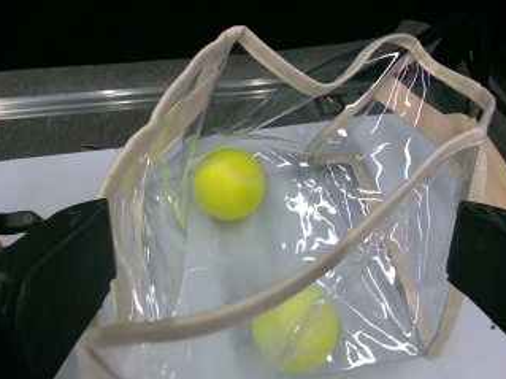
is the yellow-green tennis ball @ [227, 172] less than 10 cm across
Yes.
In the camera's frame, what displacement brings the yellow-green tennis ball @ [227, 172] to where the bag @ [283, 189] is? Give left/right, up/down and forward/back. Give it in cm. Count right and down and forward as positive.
[6, 2, 6]
